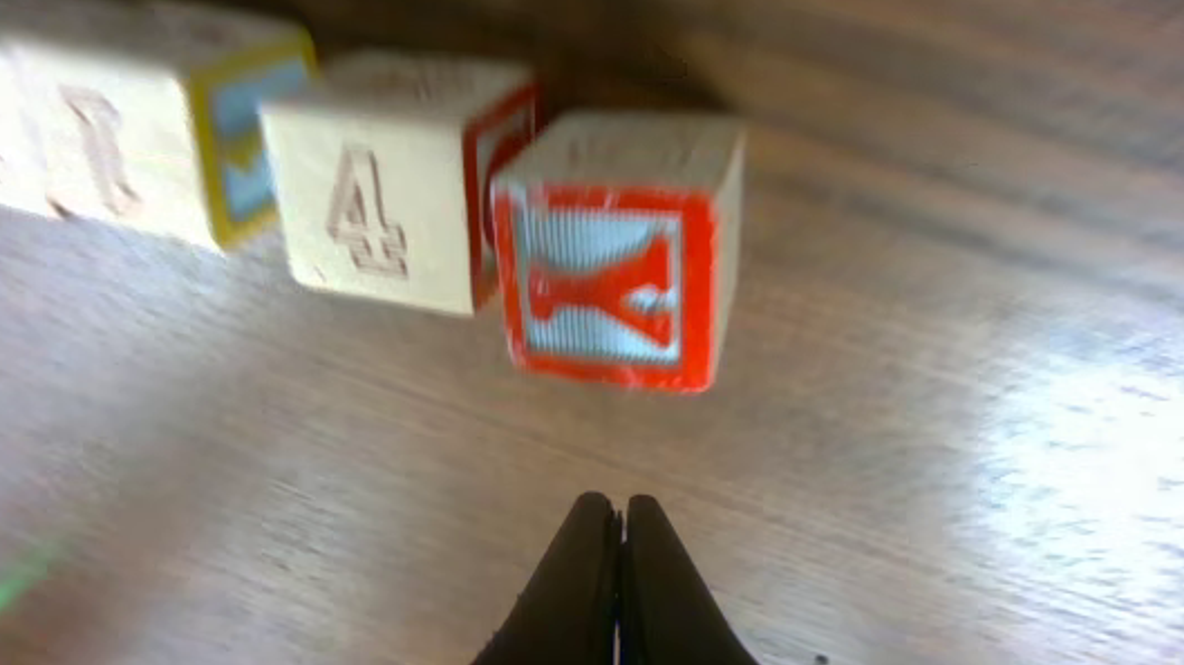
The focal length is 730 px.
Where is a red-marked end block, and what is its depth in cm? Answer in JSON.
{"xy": [616, 195], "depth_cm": 8.8}
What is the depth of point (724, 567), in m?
0.158
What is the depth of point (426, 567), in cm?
18.5
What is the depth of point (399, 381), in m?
0.157
